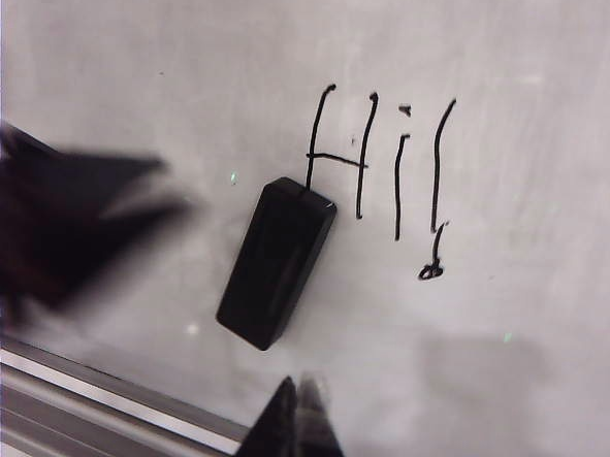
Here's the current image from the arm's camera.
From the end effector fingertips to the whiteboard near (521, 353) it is 10 inches.
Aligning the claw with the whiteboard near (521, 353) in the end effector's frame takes 5 inches to the right and 6 inches down.
